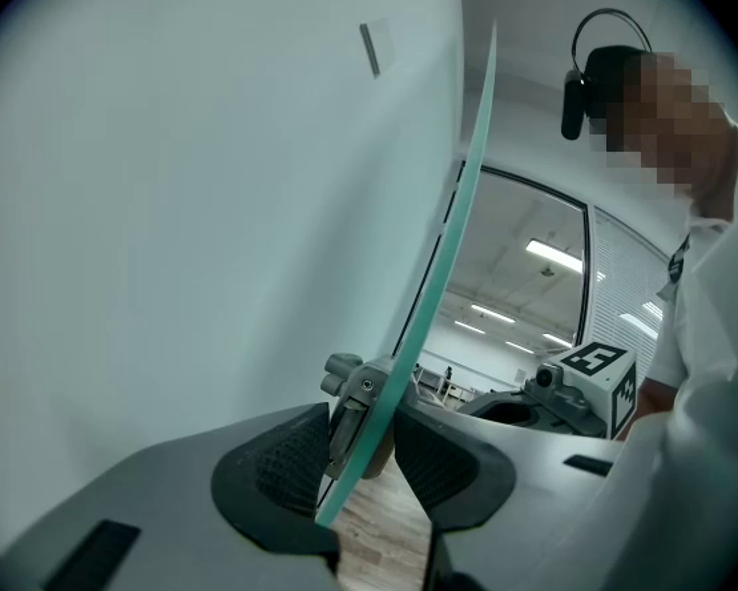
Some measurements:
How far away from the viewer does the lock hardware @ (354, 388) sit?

104mm.

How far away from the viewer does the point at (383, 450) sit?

99mm.

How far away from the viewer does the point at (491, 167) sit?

1021mm.

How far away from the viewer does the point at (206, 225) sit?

122mm.

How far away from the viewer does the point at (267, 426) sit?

68mm.

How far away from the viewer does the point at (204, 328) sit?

141mm.

